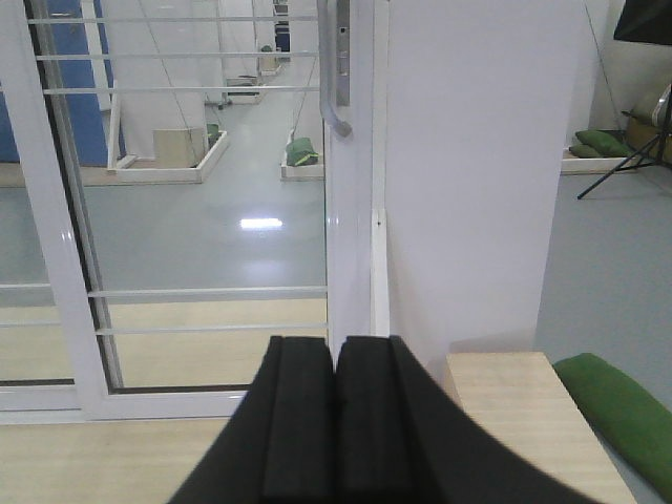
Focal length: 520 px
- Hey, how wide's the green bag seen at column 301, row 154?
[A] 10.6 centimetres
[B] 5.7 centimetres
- B
